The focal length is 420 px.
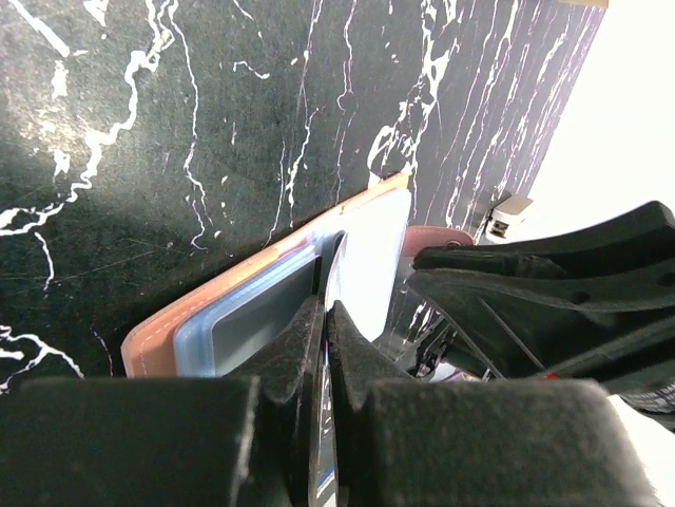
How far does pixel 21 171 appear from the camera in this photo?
0.245 feet

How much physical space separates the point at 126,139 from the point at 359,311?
6.09 inches

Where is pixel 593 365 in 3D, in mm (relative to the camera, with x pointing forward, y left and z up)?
(197, -127, -53)

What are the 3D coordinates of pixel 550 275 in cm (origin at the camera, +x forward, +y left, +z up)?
(21.6, -11.6, -1.0)

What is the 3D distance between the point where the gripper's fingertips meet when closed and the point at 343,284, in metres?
0.046

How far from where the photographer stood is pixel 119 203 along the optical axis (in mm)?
93

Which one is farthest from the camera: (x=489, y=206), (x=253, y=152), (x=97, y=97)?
(x=489, y=206)

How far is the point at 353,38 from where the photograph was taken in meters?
0.136

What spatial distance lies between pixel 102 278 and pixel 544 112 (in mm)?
504

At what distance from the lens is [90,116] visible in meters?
0.080

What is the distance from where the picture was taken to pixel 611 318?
0.182 meters

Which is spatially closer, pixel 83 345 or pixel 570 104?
pixel 83 345

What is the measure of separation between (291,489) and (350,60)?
12.8 cm

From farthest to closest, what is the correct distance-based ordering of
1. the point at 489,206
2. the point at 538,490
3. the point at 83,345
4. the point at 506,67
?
the point at 489,206 > the point at 506,67 > the point at 83,345 > the point at 538,490

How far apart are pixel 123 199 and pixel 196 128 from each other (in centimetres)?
2.4

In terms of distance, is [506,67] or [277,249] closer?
[277,249]

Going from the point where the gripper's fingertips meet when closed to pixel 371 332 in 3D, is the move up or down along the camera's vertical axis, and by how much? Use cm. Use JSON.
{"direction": "down", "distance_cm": 2.6}

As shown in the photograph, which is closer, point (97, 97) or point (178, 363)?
point (97, 97)

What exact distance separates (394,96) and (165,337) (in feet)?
0.429

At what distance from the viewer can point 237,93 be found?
0.107 meters

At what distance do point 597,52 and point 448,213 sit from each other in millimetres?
453

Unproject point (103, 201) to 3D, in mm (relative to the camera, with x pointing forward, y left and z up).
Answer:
(90, 49, 12)

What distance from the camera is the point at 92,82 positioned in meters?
0.078

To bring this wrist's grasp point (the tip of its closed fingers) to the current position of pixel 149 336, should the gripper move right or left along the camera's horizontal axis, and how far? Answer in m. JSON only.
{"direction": "left", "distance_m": 0.047}

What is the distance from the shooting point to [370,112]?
0.537 ft

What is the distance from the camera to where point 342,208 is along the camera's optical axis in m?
0.174

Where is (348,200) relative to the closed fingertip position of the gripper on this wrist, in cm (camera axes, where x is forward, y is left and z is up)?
(2.8, -1.0, 4.3)
